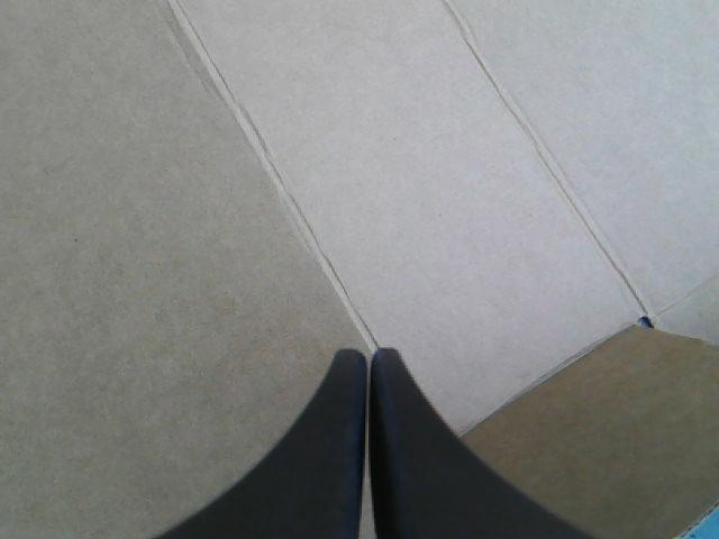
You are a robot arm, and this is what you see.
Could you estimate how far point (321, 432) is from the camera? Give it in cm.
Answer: Its depth is about 8 cm.
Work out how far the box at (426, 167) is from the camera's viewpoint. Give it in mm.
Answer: Maybe 230 mm.
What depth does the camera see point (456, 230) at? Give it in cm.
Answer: 23 cm, roughly.
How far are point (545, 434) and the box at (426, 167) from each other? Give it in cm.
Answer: I get 11 cm.
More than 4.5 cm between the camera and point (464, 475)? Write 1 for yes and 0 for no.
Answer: 1
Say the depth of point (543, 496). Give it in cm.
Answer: Point (543, 496) sits about 16 cm away.
